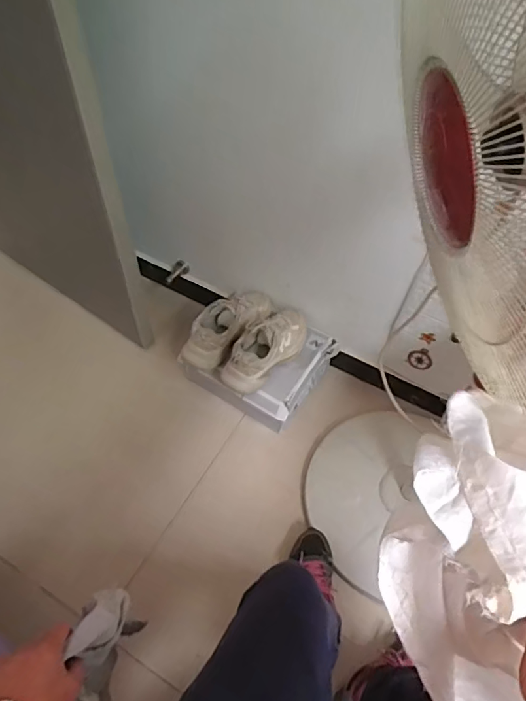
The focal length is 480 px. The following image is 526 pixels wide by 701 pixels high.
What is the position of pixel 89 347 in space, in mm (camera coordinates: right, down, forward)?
(-417, -7, 1162)

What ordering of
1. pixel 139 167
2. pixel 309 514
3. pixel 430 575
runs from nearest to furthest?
pixel 430 575
pixel 309 514
pixel 139 167

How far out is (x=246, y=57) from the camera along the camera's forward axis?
1.176 m

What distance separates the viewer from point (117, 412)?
47.91 inches

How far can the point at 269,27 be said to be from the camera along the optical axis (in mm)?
1176

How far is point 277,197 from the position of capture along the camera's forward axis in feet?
4.641

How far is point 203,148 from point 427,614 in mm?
1185

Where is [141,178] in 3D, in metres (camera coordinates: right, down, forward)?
(-0.292, -0.413, 1.161)

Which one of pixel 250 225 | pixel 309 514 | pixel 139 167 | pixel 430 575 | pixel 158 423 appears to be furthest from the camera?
pixel 250 225

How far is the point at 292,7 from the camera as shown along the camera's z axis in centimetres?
119.1

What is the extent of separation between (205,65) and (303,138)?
0.343m

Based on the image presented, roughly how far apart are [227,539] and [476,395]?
0.843 m

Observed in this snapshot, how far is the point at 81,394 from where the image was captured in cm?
116.7

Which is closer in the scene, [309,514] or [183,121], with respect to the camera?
[309,514]

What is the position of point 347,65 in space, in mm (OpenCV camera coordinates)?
(224, -759, 1286)

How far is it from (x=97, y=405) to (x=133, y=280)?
12.67 inches

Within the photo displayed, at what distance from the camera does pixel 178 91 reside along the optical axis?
3.711 ft

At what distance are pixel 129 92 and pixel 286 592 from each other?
99.8 cm

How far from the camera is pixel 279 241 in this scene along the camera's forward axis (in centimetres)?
147.1

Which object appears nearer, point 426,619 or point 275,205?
point 426,619

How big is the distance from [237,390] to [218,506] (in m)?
0.261

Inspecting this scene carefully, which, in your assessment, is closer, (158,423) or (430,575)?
(430,575)

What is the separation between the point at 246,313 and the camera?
43.43 inches
